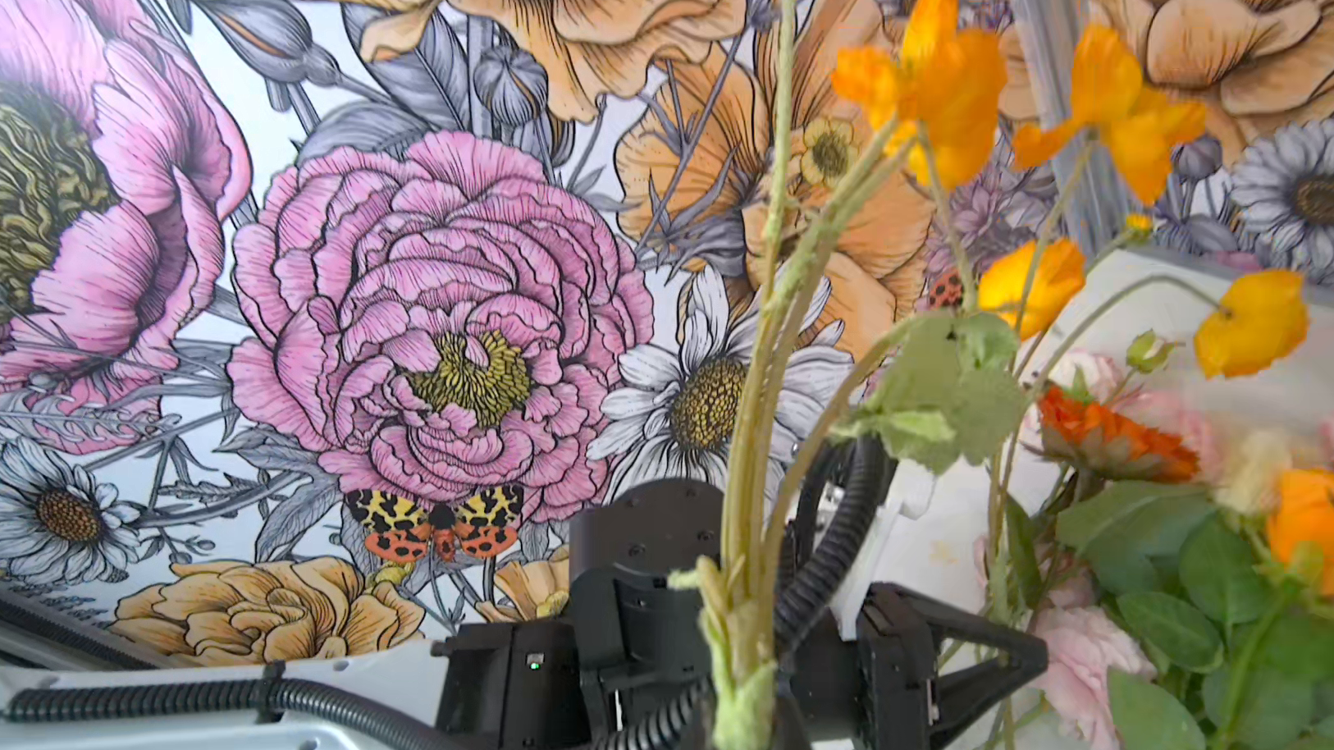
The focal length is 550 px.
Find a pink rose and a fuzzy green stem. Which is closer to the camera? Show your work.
Pink rose: at (444, 299), depth ≈ 46.8 cm
Fuzzy green stem: at (1286, 590), depth ≈ 30.1 cm
Comparison: 30.1 < 46.8
Answer: fuzzy green stem
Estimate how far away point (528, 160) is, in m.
0.442
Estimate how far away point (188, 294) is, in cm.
41.7
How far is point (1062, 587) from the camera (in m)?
0.351
